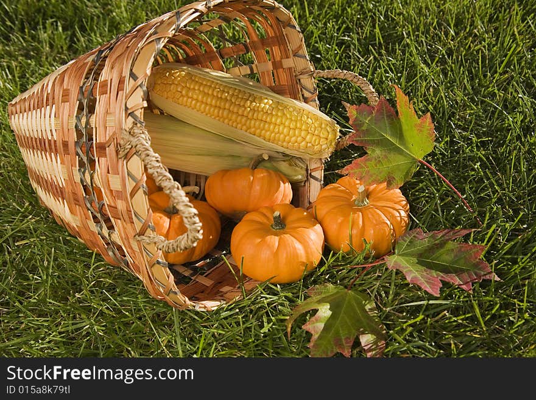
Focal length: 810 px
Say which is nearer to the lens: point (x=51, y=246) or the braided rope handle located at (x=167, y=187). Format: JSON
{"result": "braided rope handle located at (x=167, y=187)"}
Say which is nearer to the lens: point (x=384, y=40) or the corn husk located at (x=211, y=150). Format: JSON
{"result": "corn husk located at (x=211, y=150)"}
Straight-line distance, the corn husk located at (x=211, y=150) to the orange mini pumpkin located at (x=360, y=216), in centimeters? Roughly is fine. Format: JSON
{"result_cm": 15}
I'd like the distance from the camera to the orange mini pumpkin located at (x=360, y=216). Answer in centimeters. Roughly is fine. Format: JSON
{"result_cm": 68}
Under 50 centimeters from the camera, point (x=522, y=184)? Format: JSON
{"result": false}
